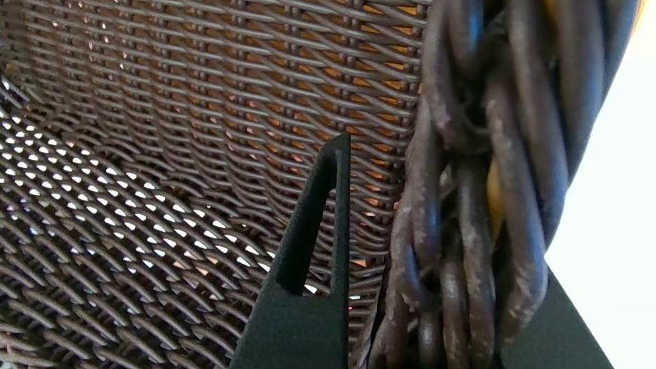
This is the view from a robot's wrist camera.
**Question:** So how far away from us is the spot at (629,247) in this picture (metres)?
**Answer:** Estimated at 0.271m.

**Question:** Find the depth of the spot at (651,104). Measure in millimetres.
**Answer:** Looks like 246mm.

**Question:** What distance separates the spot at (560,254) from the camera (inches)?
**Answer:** Its depth is about 11.4in.

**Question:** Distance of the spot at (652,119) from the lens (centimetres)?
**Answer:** Estimated at 24.8cm.

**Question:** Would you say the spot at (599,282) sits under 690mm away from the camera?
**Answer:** Yes

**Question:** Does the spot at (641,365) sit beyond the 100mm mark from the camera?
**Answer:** Yes

